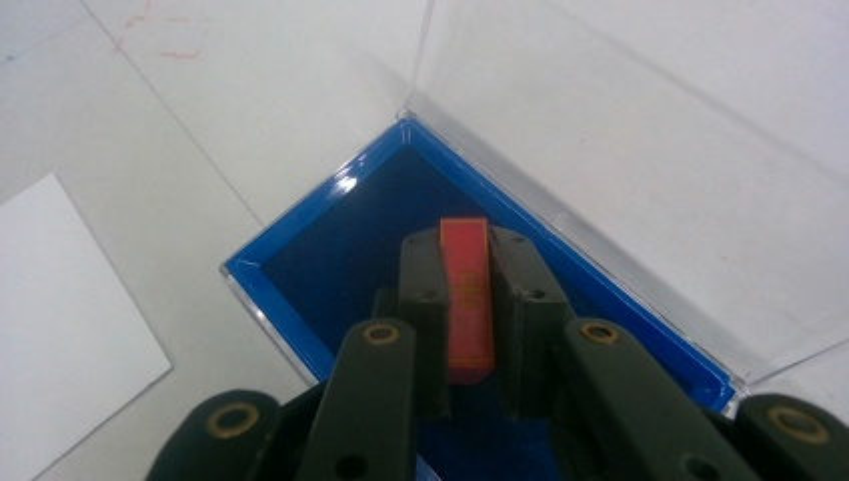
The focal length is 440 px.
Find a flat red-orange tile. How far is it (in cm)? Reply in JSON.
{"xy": [467, 309], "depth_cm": 9.2}
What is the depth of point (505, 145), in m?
0.171
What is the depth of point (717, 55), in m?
0.182
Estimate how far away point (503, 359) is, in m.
0.081
